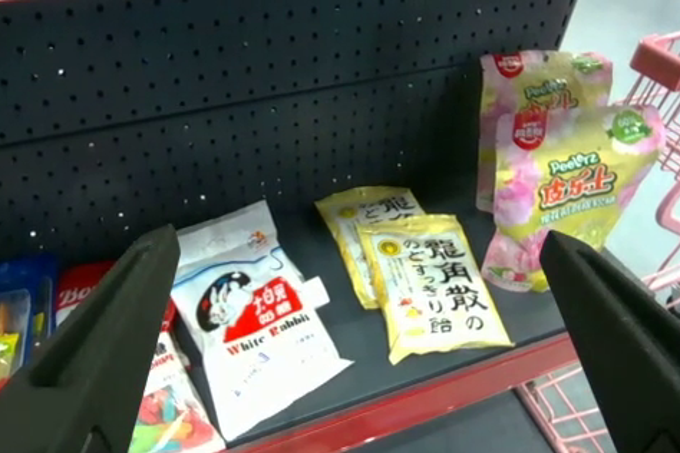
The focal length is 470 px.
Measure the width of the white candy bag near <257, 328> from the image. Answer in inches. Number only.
4.8
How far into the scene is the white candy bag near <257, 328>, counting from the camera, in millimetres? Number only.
467
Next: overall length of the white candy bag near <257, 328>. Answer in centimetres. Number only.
21.5
